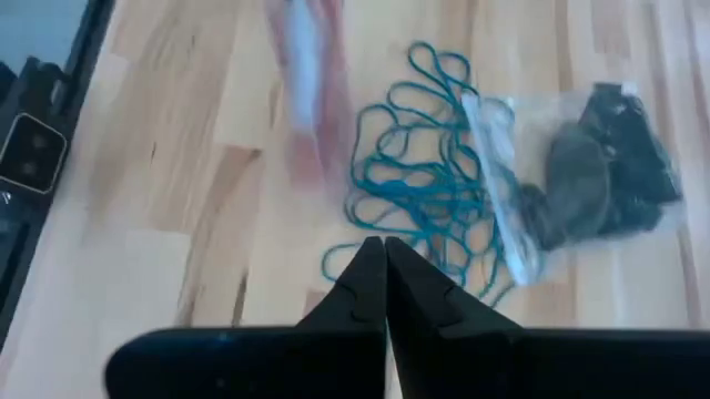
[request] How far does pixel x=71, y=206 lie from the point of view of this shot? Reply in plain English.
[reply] Pixel x=71, y=206 is at a depth of 25.1 centimetres.
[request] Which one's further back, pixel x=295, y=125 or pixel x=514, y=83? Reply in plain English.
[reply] Out of pixel x=295, y=125 and pixel x=514, y=83, the one further from the camera is pixel x=514, y=83.
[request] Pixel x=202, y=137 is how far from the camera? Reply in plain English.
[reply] In this image, the depth of pixel x=202, y=137 is roughly 27.9 centimetres.
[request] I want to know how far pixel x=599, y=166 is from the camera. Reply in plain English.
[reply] Pixel x=599, y=166 sits 28.9 centimetres from the camera.
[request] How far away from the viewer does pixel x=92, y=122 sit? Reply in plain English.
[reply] The estimated depth of pixel x=92, y=122 from the camera is 26.7 centimetres.
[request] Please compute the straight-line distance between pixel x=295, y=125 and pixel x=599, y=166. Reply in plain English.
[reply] In the real scene, pixel x=295, y=125 and pixel x=599, y=166 are separated by 24.8 centimetres, point to point.
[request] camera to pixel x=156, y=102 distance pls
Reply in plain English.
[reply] The depth of pixel x=156, y=102 is 27.9 centimetres.
